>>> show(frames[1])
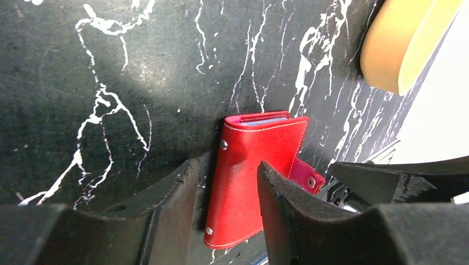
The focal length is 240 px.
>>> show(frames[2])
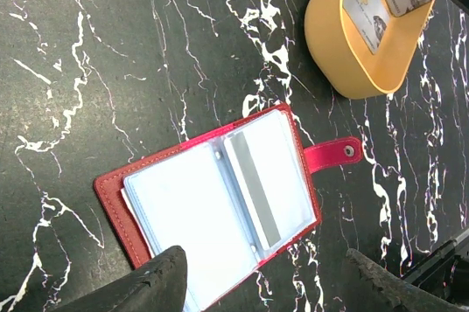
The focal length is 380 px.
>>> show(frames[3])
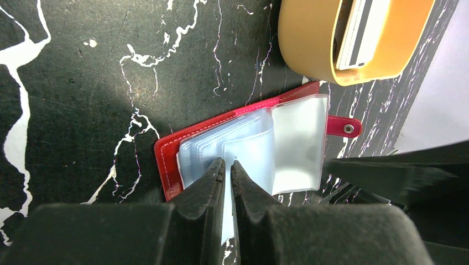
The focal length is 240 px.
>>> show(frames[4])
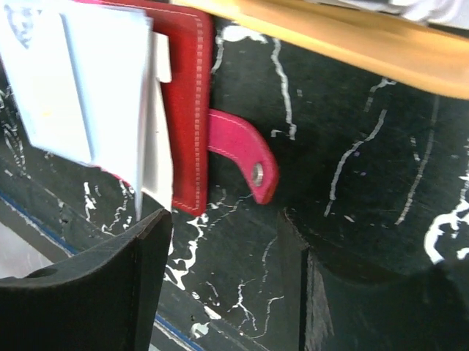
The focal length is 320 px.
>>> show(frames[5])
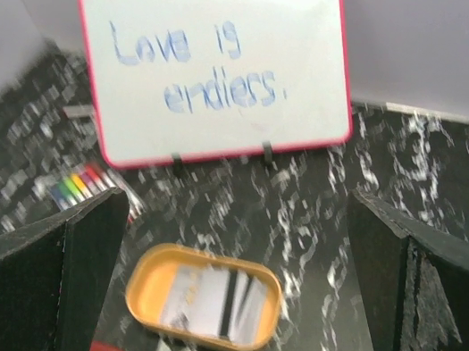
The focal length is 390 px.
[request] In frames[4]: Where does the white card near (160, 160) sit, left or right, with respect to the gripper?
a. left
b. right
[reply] a
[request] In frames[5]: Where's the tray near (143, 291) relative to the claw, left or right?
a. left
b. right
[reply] a
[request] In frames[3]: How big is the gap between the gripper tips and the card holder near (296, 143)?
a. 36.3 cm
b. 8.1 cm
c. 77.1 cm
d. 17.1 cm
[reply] b
